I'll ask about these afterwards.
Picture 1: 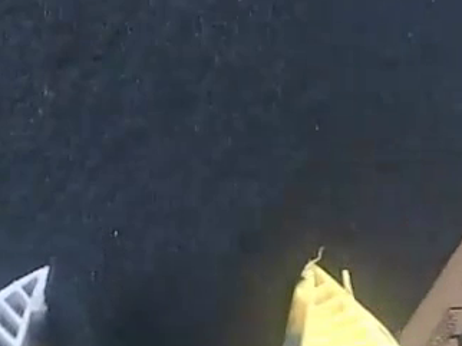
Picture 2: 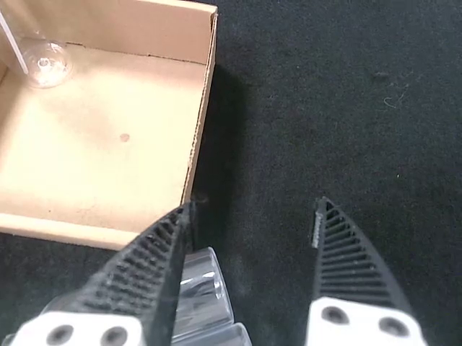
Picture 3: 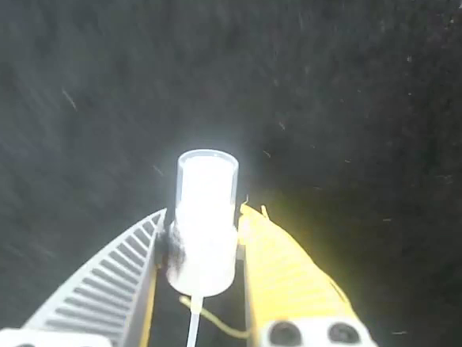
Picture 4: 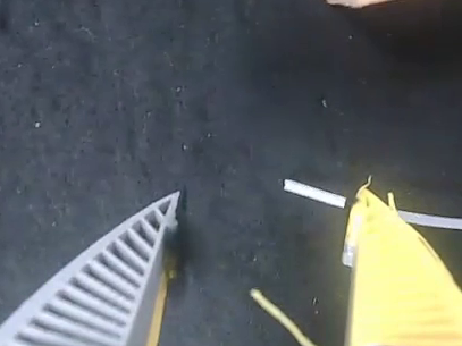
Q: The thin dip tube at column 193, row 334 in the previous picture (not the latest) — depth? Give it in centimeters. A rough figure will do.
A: 17 centimetres
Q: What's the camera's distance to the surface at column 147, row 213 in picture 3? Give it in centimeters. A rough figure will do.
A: 16 centimetres
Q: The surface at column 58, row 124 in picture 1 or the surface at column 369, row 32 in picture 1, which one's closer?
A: the surface at column 58, row 124 in picture 1
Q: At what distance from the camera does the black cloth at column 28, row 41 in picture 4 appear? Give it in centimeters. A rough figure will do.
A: 17 centimetres
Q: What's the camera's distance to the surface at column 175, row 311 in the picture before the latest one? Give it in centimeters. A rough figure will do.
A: 17 centimetres
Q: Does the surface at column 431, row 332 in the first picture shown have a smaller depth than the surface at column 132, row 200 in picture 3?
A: no
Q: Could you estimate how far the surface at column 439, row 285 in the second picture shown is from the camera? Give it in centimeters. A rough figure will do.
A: 20 centimetres
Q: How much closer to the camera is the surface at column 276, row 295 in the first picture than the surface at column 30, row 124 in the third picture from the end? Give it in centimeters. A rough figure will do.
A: 3 centimetres
